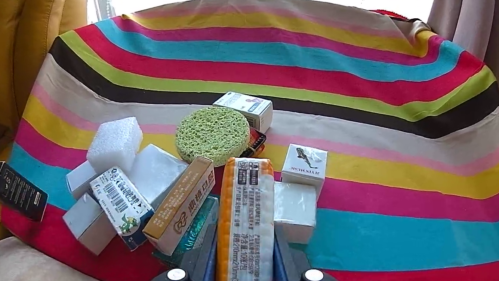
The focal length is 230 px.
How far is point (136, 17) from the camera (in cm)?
46.8
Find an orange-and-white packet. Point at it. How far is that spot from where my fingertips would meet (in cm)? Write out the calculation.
Where the fingertips would meet: at (244, 233), depth: about 12.9 cm
Orange-and-white packet: at (246, 218), depth: about 10.1 cm
Ahead = object depth - fingertip depth = 10.1 - 12.9 = -2.8 cm
Right of the fingertips: about 0.0 cm
Down from the fingertips: about -1.5 cm
Total distance = sqrt(ahead^2 + right^2 + down^2) = sqrt((-2.8)^2 + 0.0^2 + (-1.5)^2) = 3.2 cm
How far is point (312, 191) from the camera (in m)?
0.193
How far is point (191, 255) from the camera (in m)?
0.090
